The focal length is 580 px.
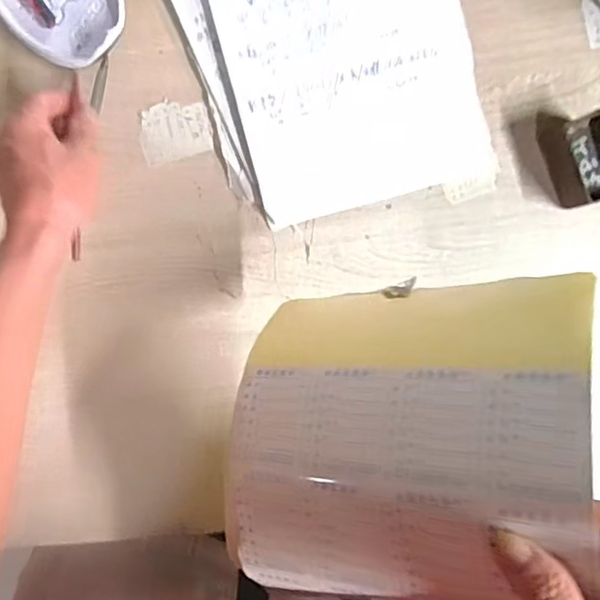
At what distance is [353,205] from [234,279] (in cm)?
12.0

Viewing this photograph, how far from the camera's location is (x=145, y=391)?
1.615 ft

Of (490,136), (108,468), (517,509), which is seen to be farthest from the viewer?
(490,136)

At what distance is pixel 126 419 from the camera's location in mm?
488

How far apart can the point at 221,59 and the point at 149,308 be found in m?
0.219

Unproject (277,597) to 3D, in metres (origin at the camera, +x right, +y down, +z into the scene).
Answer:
(-0.029, 0.316, 0.614)

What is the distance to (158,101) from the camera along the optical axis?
49.3cm

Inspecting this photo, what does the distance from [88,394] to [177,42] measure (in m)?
0.313

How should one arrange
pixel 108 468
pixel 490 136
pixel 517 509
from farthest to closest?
pixel 490 136 → pixel 108 468 → pixel 517 509

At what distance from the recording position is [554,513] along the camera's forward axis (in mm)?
303

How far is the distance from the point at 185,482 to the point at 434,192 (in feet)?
1.081

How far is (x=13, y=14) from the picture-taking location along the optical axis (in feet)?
1.482

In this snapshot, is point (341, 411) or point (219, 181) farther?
point (219, 181)

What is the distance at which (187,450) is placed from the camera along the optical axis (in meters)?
0.498

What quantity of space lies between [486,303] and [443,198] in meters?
0.163

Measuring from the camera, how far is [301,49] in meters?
0.504

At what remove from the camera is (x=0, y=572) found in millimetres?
739

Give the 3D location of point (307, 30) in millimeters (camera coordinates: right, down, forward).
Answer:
(0, -224, 505)

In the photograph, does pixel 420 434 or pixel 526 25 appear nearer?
pixel 420 434

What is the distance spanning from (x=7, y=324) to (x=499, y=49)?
45.7cm

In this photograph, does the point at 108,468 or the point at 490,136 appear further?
the point at 490,136

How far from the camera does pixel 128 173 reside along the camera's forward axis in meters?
0.488

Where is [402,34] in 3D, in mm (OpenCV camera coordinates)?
(77, -220, 520)
